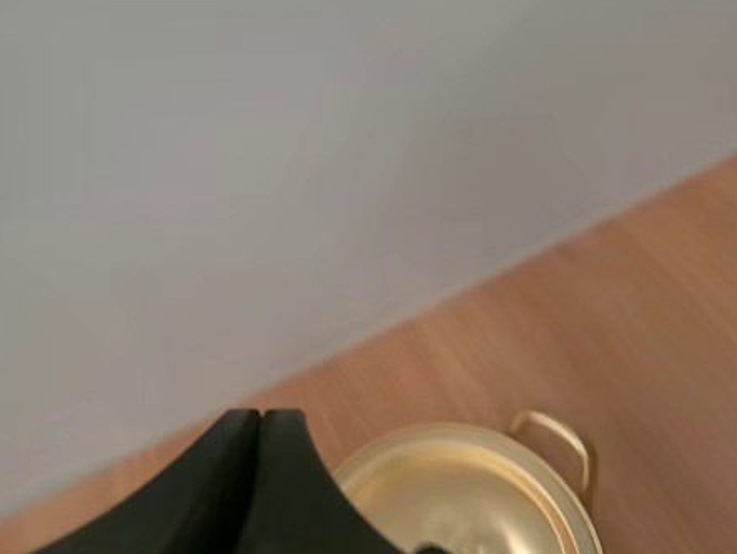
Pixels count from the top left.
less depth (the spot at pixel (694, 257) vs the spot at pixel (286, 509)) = The spot at pixel (286, 509).
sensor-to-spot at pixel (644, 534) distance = 401 millimeters.
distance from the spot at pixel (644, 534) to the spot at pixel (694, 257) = 210 millimeters.
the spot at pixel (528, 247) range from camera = 525 millimeters.
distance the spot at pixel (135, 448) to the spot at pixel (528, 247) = 360 millimeters.
